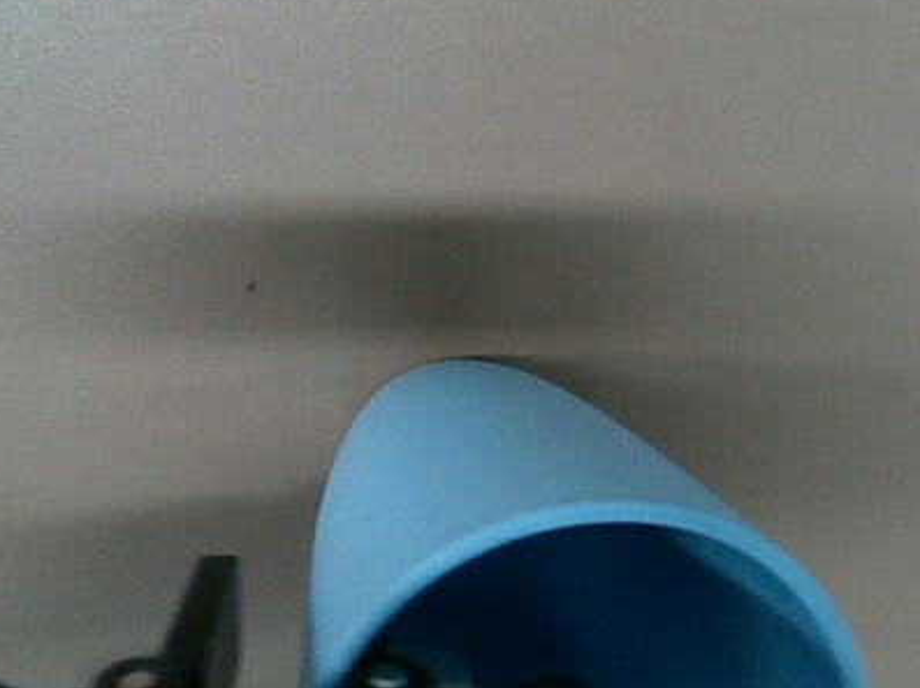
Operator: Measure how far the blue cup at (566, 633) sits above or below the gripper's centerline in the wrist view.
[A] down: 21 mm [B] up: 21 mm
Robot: A
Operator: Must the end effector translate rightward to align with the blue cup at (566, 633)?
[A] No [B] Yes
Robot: B
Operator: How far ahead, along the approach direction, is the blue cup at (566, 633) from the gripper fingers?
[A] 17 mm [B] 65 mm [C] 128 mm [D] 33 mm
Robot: D
